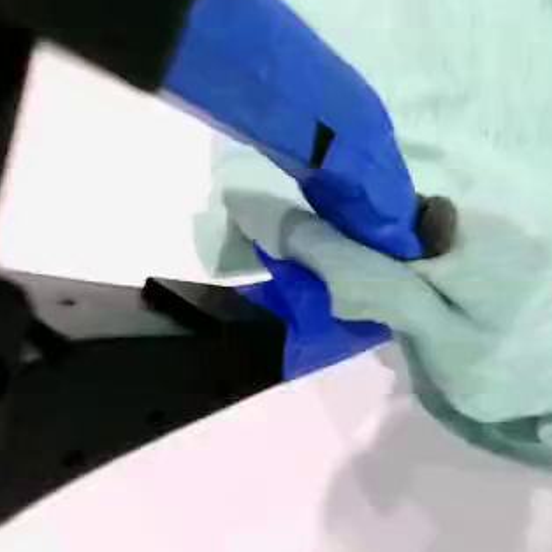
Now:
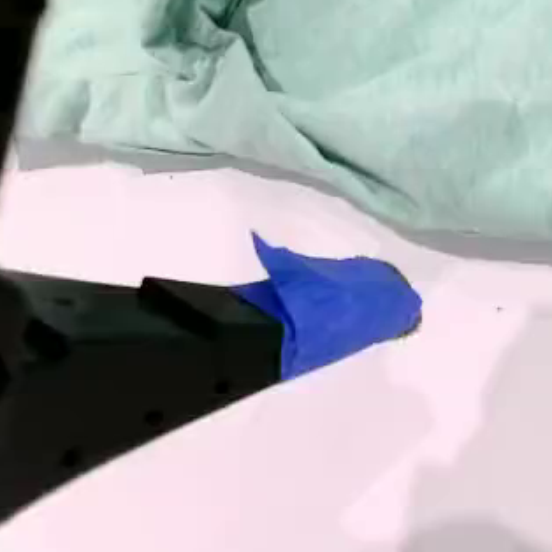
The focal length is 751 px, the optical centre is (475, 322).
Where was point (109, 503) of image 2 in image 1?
out of view
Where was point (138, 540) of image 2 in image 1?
out of view
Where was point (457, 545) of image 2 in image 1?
out of view
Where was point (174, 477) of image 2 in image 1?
out of view
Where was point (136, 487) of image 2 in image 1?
out of view
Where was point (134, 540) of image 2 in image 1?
out of view
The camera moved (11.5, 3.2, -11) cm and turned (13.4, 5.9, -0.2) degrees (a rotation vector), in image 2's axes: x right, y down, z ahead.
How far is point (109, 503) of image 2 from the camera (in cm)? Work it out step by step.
In image 1: out of view, so can't triangulate
Estimated depth: about 23.0 cm
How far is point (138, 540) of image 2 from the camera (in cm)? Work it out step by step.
In image 1: out of view, so can't triangulate
Estimated depth: about 22.0 cm
